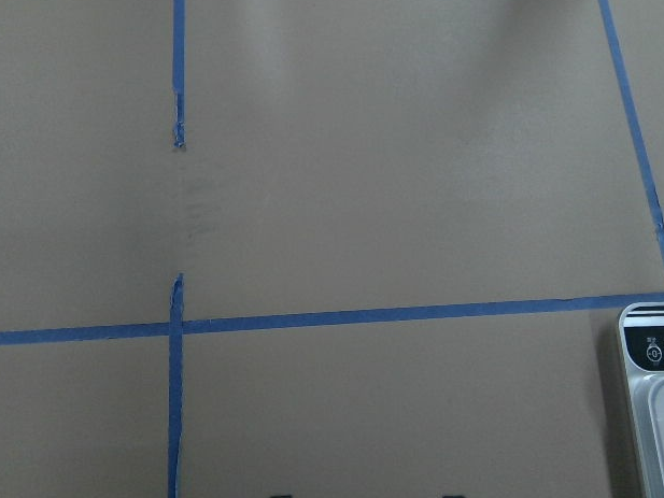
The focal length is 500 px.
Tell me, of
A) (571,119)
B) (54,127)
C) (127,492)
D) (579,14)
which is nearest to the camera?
(127,492)

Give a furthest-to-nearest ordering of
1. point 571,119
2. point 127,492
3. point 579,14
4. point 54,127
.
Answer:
point 579,14, point 571,119, point 54,127, point 127,492

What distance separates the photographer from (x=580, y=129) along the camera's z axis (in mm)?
440

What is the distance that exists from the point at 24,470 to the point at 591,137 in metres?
0.52

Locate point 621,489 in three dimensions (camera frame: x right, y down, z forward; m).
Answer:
(0.213, 0.178, 0.364)

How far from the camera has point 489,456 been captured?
36.6cm

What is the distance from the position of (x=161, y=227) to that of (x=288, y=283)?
0.11 meters

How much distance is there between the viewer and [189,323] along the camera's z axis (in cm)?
37.9

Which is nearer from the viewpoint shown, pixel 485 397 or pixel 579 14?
pixel 485 397

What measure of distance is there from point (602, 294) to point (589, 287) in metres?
0.01

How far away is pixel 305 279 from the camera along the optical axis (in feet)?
1.29

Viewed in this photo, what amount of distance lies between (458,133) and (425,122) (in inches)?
1.20

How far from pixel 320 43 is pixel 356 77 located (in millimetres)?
47

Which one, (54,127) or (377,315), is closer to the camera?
(377,315)

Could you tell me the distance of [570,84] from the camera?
17.77 inches

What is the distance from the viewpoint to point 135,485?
34.8cm

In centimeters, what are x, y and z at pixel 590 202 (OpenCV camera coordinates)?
(21.8, -3.9, 42.3)

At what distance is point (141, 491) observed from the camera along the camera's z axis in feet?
1.14

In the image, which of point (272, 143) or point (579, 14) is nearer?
point (272, 143)

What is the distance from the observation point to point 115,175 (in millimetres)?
407

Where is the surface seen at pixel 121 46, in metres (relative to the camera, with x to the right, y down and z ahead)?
(-0.184, -0.176, 0.437)

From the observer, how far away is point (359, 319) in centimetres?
38.7

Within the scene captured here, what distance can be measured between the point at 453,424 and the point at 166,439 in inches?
8.24
